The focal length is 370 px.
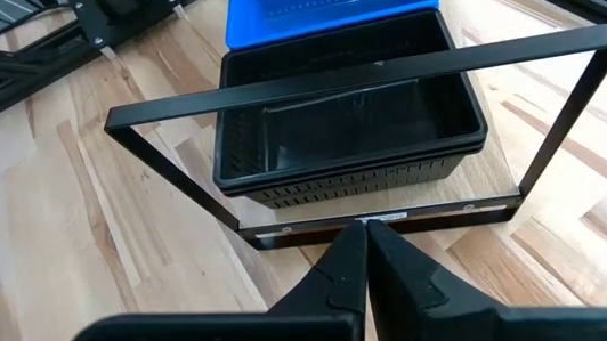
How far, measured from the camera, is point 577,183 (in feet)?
0.891

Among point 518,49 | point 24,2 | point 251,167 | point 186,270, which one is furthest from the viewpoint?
point 24,2

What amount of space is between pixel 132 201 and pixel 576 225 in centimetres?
38.3

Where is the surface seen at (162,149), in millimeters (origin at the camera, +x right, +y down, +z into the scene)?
(-145, -21, 396)

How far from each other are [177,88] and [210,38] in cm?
8.5

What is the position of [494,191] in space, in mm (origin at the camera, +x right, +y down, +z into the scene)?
(129, 14, 240)

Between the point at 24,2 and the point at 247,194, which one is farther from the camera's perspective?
the point at 24,2

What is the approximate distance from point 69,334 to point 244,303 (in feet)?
0.491

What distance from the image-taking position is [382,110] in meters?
0.286

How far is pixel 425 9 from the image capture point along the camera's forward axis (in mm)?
248

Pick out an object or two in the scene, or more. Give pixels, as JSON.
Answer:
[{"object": "shelf", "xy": [553, 114]}]

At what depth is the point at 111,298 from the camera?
0.322 m

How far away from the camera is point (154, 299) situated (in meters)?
0.311

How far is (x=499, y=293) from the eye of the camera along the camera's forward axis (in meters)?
0.248

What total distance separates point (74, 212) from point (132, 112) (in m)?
0.280

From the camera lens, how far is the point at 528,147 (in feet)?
0.974

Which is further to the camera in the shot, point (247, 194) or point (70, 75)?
point (70, 75)

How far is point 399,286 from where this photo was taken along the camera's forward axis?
68mm
